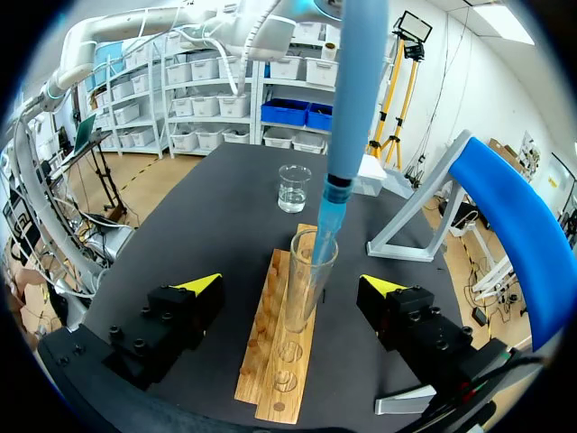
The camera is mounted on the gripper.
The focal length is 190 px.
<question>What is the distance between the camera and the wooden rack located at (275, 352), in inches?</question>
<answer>5.3 in</answer>
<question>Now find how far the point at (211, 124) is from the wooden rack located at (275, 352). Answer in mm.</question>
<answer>2461 mm</answer>
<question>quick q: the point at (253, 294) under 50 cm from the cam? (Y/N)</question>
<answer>Y</answer>
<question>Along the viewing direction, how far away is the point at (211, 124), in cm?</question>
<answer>203.9 cm</answer>
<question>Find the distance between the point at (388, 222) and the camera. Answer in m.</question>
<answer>0.409 m</answer>
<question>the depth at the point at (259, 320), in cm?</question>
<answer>21.6 cm</answer>
